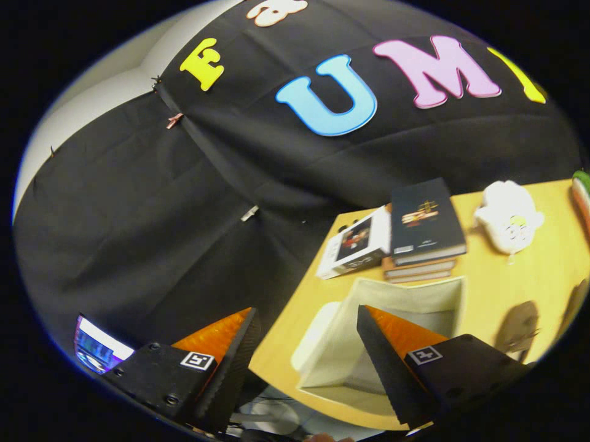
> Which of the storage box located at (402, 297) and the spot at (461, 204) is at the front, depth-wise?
the storage box located at (402, 297)
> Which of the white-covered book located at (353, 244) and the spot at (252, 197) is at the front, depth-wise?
the white-covered book located at (353, 244)
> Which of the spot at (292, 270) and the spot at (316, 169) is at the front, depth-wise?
the spot at (316, 169)
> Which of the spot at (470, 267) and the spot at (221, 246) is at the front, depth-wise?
the spot at (470, 267)
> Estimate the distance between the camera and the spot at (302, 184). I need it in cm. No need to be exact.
approximately 92 centimeters
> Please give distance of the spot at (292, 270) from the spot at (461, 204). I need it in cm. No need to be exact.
approximately 94 centimeters
